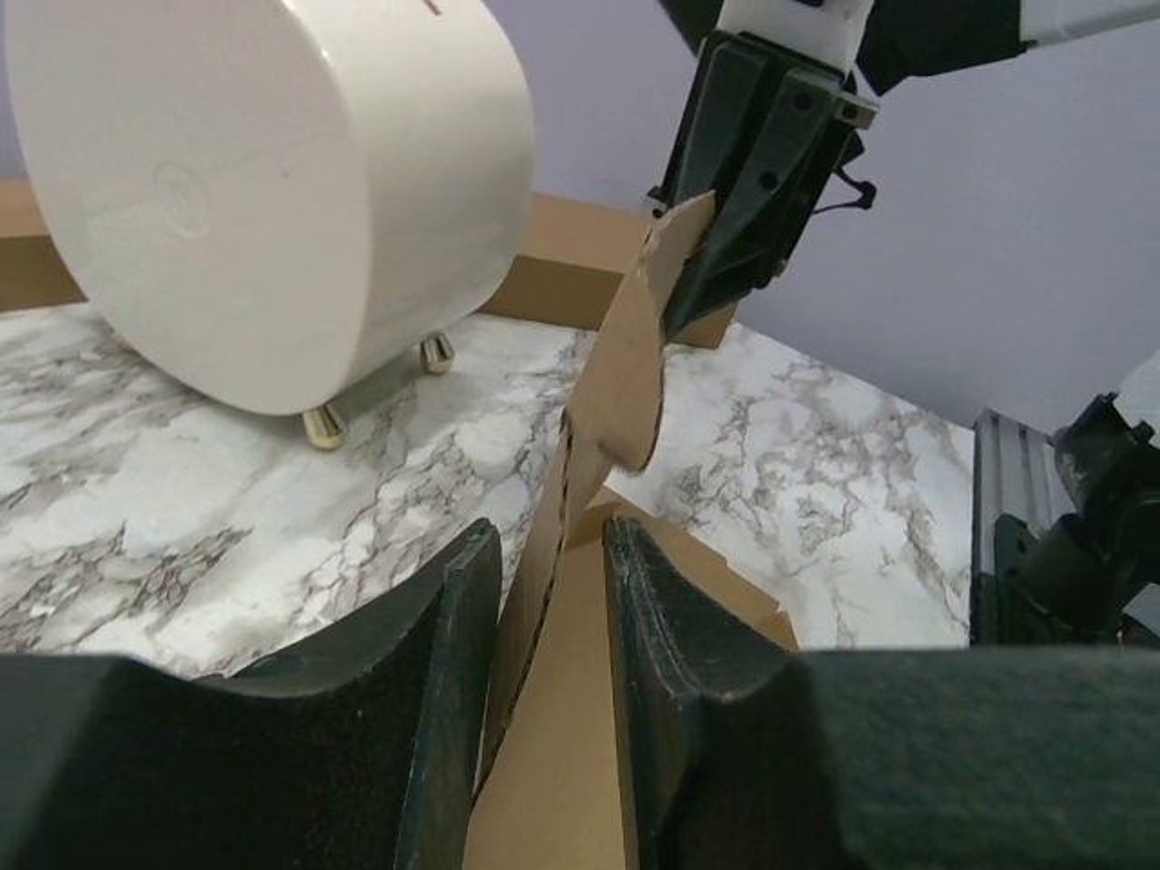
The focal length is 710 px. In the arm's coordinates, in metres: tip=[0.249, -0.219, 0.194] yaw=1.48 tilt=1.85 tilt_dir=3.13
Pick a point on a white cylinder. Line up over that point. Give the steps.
White cylinder: pixel (283, 185)
Going straight down, the gripper lands: below the picture
Gap right in the picture ≈ -0.131 m
Gap up in the picture ≈ 0.221 m
Picture right, in the arm's axes = (cos(yaw), sin(yaw)) = (cos(1.48), sin(1.48)) = (0.091, 0.996)
Picture up, in the arm's axes = (-sin(yaw), cos(yaw)) = (-0.996, 0.091)
Move = gap right × picture right + gap up × picture up = -0.131 × (0.091, 0.996) + 0.221 × (-0.996, 0.091) = (-0.232, -0.110) m
New position = tip + move = (0.249, -0.219) + (-0.232, -0.110) = (0.017, -0.329) m
Distance to move = √((-0.232)² + (-0.110)²) = 0.257 m
Lined up before moving (within 0.02 m)? 0.257 ≥ 0.02, so no
